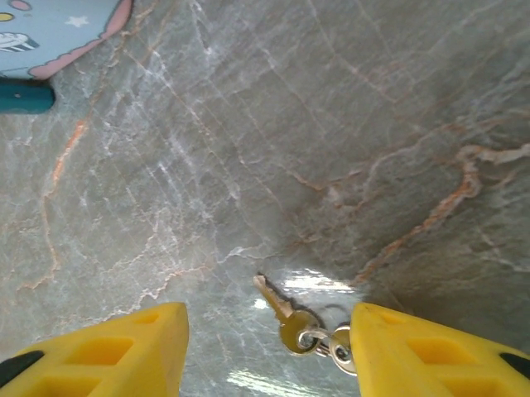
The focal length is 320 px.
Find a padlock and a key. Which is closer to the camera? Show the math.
Padlock: pixel (25, 95), depth ≈ 14.6 cm
Key: pixel (277, 304), depth ≈ 11.2 cm
Depths: 11.2 < 14.6
Answer: key
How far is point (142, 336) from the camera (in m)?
0.070
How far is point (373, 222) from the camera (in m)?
0.087
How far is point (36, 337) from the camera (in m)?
0.257
